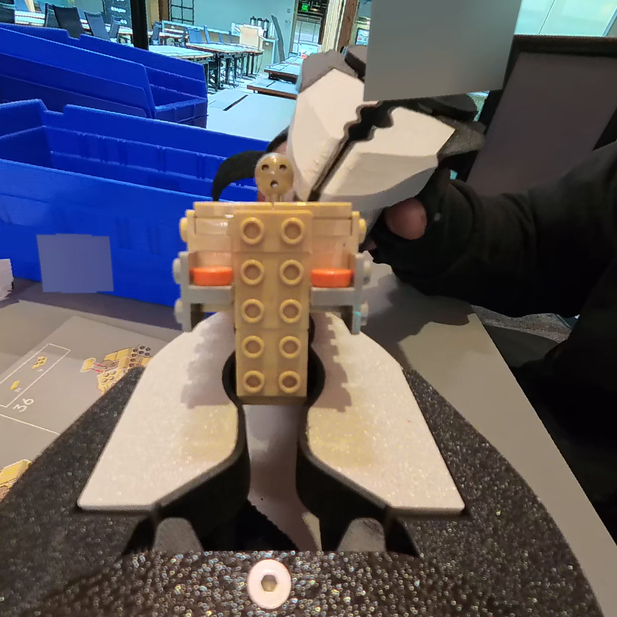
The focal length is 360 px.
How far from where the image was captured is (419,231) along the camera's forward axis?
0.694 feet

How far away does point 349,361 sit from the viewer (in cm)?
9.8

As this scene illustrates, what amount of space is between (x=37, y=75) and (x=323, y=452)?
734mm

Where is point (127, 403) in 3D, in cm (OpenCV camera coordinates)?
(-4.2, 2.2, 7.7)

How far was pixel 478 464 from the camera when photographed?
0.07 m

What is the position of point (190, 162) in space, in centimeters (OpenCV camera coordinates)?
(-13.9, -16.6, 42.2)

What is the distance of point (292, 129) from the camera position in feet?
0.45

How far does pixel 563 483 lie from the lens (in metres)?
0.24

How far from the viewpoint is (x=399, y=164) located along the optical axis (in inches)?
5.28

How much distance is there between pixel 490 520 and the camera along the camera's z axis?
6.1cm

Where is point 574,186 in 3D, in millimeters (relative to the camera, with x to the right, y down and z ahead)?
(230, -104, 354)

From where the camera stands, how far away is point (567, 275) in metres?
0.36

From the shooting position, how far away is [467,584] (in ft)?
0.16

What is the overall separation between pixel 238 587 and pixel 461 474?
0.04 meters
